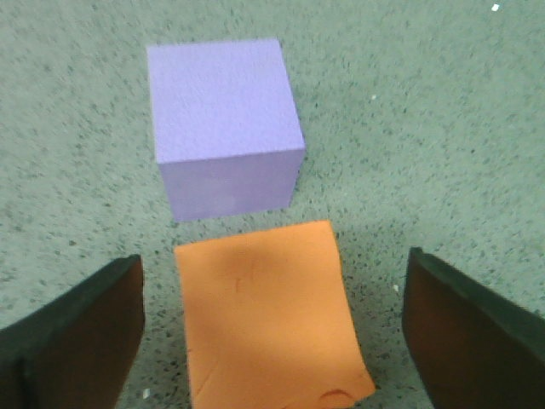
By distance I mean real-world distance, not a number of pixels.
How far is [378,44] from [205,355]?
0.772 ft

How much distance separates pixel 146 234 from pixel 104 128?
0.233 feet

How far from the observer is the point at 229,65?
19.0 cm

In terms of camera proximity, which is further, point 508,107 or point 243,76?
point 508,107

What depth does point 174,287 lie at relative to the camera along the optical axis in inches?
7.92

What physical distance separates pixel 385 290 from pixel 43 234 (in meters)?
0.171

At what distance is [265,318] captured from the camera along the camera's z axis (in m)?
0.141

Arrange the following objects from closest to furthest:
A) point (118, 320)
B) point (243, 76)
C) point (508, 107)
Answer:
1. point (118, 320)
2. point (243, 76)
3. point (508, 107)

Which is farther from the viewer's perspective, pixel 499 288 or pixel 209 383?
pixel 499 288

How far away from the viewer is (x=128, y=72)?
259mm

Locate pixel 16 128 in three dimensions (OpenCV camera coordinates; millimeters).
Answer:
(-143, -32, 234)

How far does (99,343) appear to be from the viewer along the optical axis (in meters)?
0.084

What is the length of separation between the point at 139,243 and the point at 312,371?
11.4 centimetres

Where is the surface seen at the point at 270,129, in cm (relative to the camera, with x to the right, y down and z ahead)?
(-0.1, -2.3, 17.5)

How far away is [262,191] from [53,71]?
0.156 meters

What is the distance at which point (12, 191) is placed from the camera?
8.54 inches

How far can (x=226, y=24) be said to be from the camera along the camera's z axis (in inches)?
11.17

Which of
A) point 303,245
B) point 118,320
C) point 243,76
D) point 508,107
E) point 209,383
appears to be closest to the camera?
point 118,320

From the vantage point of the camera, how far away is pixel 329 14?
0.298 metres

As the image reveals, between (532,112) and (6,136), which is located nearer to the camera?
(6,136)

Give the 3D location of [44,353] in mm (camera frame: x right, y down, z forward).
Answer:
(-36, 26, 66)

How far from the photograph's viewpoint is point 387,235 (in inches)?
8.78
